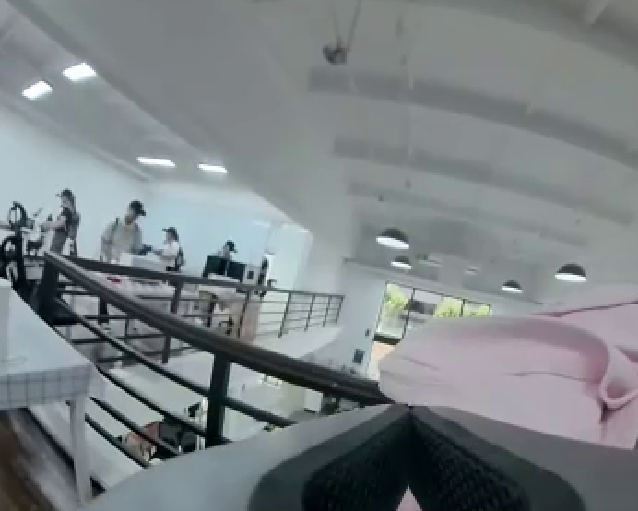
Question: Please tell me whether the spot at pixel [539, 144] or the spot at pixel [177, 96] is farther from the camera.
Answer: The spot at pixel [539, 144]

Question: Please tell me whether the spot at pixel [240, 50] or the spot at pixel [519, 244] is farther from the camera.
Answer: The spot at pixel [519, 244]

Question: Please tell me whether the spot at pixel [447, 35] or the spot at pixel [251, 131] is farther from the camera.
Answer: The spot at pixel [251, 131]

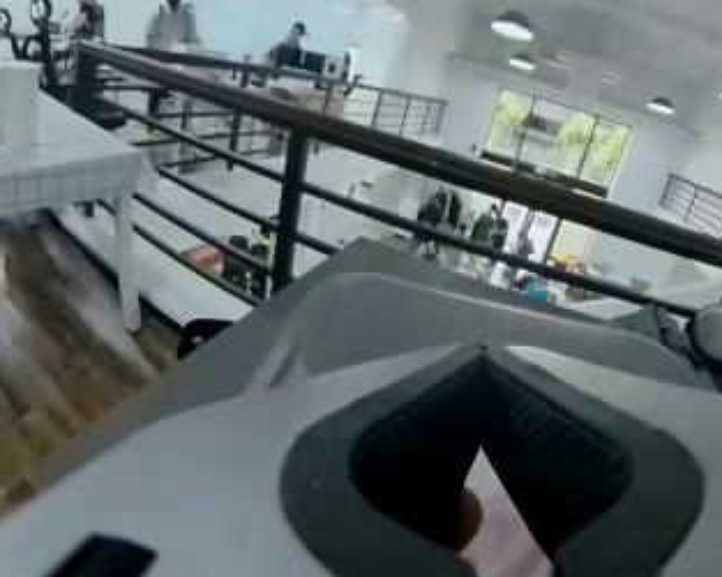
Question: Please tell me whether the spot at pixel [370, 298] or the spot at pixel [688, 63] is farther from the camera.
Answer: The spot at pixel [688, 63]

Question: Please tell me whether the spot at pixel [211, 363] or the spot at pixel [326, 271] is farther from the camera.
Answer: The spot at pixel [326, 271]

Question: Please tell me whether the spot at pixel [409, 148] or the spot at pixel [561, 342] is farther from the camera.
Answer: The spot at pixel [409, 148]

